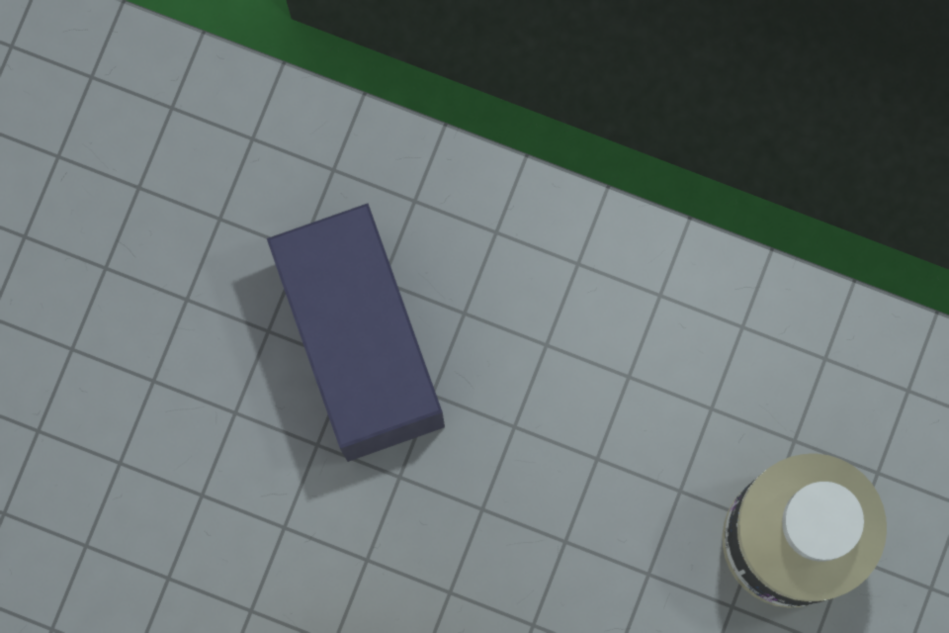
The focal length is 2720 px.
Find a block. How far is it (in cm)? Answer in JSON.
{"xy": [356, 332], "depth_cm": 111.4}
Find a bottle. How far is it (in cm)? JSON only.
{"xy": [805, 531], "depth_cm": 104.6}
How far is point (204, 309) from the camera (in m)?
1.181
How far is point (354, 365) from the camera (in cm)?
111.2
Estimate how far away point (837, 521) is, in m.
1.046
